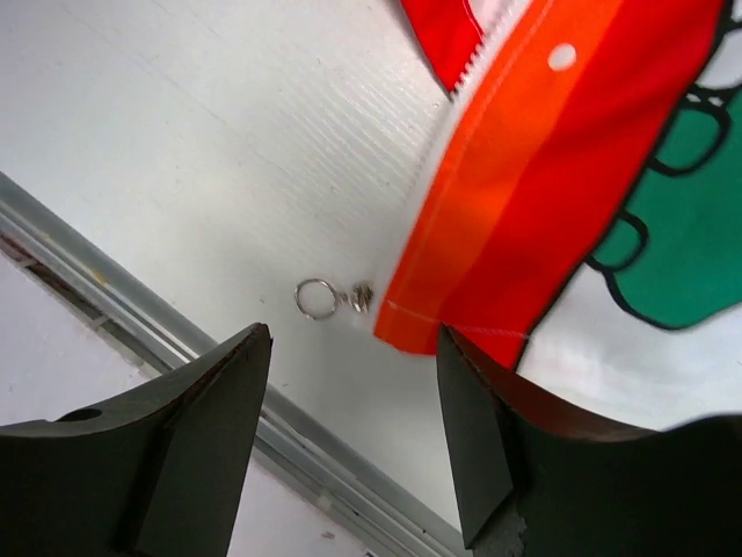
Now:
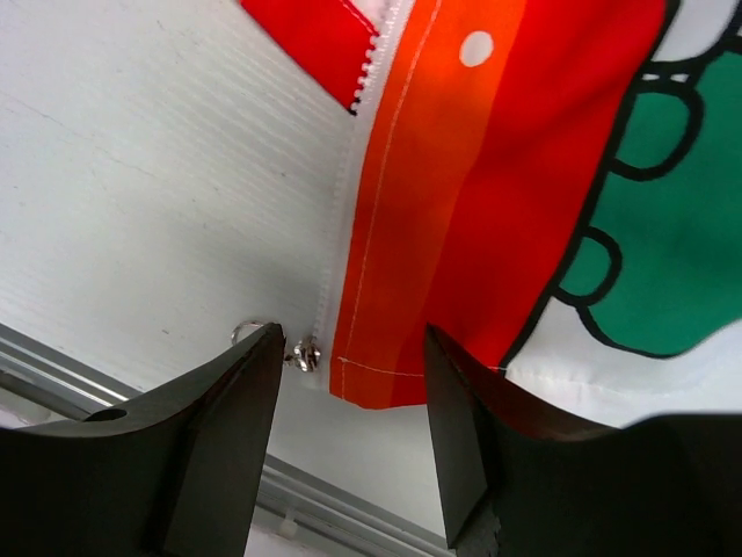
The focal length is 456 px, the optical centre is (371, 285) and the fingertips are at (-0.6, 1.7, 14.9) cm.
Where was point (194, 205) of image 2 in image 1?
[311, 200]
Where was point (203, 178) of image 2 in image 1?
[325, 179]
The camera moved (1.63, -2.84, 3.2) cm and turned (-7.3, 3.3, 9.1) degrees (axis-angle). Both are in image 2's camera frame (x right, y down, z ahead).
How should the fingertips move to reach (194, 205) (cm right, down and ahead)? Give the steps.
In image 1: (311, 200)
Lens distortion: small
Corrected for the turn = (311, 200) rotated by (7.3, -3.3, -9.1) degrees = (264, 150)
Parallax in x = 264 - 194 = 70 px
Pixels from centre = 264 - 371 = -107 px
Depth = (focal length · move right - pixels from centre · move ahead) / parallax = (456 · 1.63 - (-107) · 3.2) / 70 = (743.28 - (-342.4)) / 70 = 1085.68 / 70 = 15.5 cm
Right of the camera = (x - centre x) · depth / focal length = (194 - 371) · 15.5 / 456 = -6.0 cm
Down from the camera = (y - centre y) · depth / focal length = (205 - 285) · 15.5 / 456 = -2.7 cm
From the fingertips = (right, down, depth) - fingertips = (-6.0, -2.7, 15.5) - (-0.6, 1.7, 14.9) = (-5.4, -4.4, 0.6) cm
Between the fingers? no
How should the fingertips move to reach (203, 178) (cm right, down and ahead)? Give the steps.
In image 1: (325, 179)
Lens distortion: small
Corrected for the turn = (325, 179) rotated by (7.3, -3.3, -9.1) degrees = (274, 126)
Parallax in x = 274 - 203 = 71 px
Pixels from centre = 274 - 371 = -97 px
Depth = (focal length · move right - pixels from centre · move ahead) / parallax = (456 · 1.63 - (-97) · 3.2) / 71 = (743.28 - (-310.4)) / 71 = 1053.68 / 71 = 14.8 cm
Right of the camera = (x - centre x) · depth / focal length = (203 - 371) · 14.8 / 456 = -5.5 cm
Down from the camera = (y - centre y) · depth / focal length = (178 - 285) · 14.8 / 456 = -3.5 cm
From the fingertips = (right, down, depth) - fingertips = (-5.5, -3.5, 14.8) - (-0.6, 1.7, 14.9) = (-4.9, -5.2, -0.1) cm
Between the fingers? no
